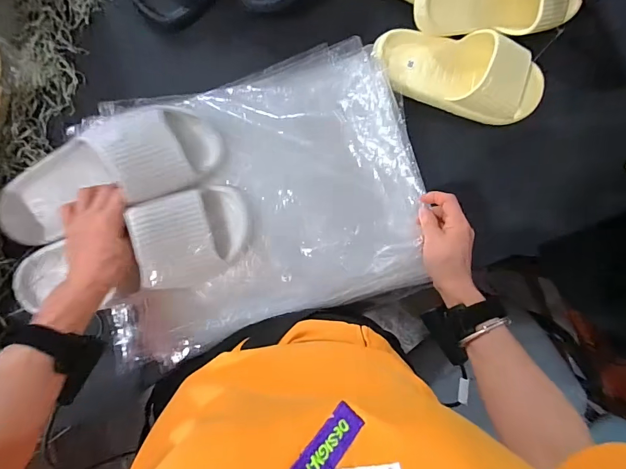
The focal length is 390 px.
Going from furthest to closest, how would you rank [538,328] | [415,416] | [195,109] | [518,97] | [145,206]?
[538,328] → [518,97] → [195,109] → [145,206] → [415,416]

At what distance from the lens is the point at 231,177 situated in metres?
0.49

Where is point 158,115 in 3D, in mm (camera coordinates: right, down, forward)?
(-180, -139, 457)

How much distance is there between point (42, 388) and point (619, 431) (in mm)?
1121

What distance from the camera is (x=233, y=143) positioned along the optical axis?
1.614ft

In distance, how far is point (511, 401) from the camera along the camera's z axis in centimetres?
36.5

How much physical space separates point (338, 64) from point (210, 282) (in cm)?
32.5

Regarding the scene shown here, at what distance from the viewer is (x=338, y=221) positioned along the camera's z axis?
518mm

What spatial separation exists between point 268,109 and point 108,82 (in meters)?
0.21

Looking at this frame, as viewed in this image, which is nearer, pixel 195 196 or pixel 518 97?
pixel 195 196

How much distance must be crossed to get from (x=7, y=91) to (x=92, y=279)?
27.1 cm

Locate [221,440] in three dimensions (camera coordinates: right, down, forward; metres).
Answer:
(-0.045, 0.101, 0.191)

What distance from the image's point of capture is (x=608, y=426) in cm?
91.4

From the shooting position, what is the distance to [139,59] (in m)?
0.50

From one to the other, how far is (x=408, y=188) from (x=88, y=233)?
0.38 meters

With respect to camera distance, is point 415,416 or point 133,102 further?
point 133,102

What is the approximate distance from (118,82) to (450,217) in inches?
17.63

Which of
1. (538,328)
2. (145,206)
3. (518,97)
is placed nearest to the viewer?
(145,206)

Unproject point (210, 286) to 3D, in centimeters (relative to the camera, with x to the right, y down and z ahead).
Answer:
(-13.0, 6.6, 49.6)

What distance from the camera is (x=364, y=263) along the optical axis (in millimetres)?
521

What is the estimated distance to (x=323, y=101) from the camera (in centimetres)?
50.3

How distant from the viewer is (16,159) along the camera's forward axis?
0.47 meters
